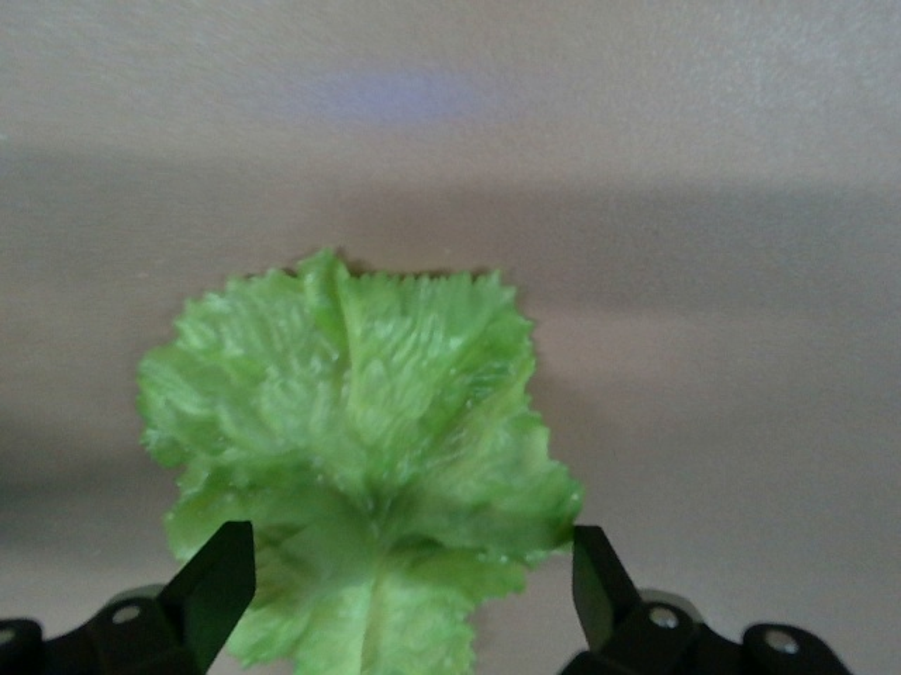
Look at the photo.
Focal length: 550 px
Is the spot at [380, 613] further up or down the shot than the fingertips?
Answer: down
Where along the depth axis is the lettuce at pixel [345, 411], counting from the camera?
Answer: about 0.139 meters
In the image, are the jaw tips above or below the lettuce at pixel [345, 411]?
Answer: below
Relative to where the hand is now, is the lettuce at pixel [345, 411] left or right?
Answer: left
